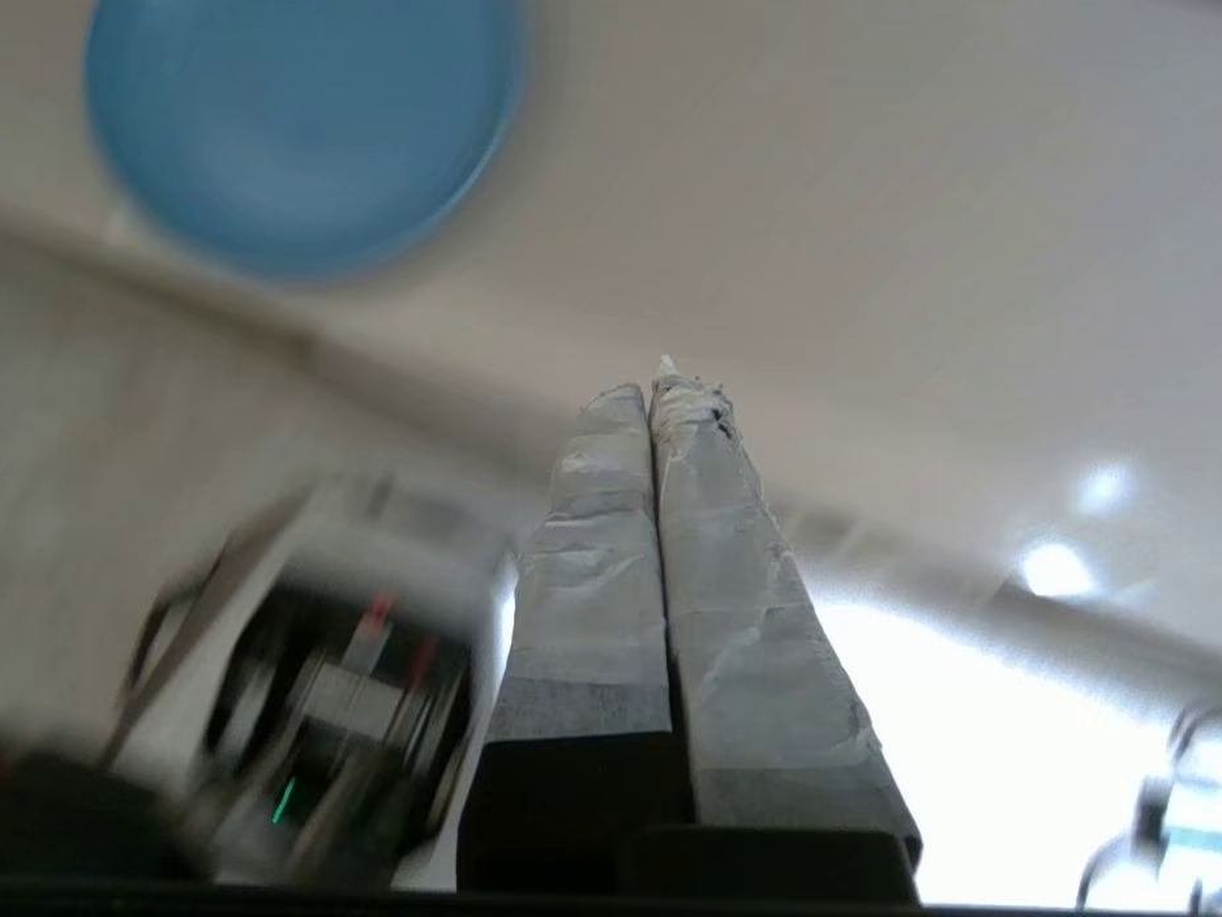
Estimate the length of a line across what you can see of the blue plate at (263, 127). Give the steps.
Actual span ≈ 18.2 cm
Endpoints: (93, 127), (507, 127)
Span in the image = 507 - 93 = 414 px
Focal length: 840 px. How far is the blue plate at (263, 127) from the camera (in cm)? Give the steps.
Distance from the camera = focal length * actual span / span in the image = 840 * 18.2 / 414 = 36.9 cm
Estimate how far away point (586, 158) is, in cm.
36.2
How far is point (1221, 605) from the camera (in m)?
0.333
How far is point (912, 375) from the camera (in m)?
0.347
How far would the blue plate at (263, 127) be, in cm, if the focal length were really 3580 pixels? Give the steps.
Distance from the camera = focal length * actual span / span in the image = 3580 * 18.2 / 414 = 157.4 cm
